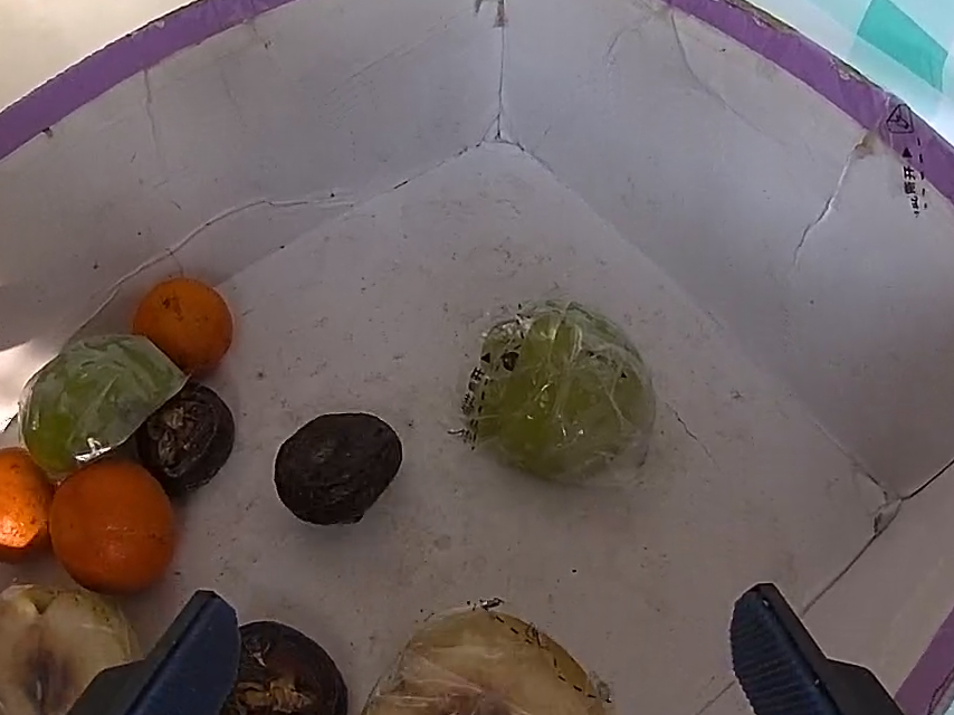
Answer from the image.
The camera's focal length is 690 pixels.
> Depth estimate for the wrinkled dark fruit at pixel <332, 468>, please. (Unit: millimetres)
Approximately 198 millimetres.
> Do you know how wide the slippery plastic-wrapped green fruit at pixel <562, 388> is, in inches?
Just about 2.4 inches.
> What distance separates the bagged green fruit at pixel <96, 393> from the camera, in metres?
Its depth is about 0.188 metres.
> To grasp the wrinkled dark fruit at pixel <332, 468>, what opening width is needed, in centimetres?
Approximately 3.8 centimetres.
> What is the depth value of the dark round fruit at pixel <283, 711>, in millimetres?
I'd say 171 millimetres.
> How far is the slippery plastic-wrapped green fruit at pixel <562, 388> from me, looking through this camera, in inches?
About 8.1 inches from the camera.
